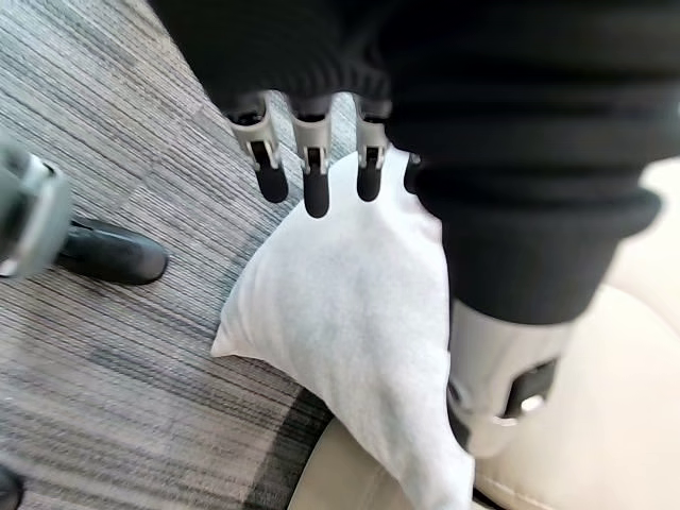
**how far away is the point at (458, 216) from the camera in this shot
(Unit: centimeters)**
5.7cm

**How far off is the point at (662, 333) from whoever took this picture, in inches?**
11.8in

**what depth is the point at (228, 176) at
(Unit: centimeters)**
50.1cm

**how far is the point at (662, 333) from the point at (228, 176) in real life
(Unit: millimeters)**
560mm

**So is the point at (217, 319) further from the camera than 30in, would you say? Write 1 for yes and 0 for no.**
0

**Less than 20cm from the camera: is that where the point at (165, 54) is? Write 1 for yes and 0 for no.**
0

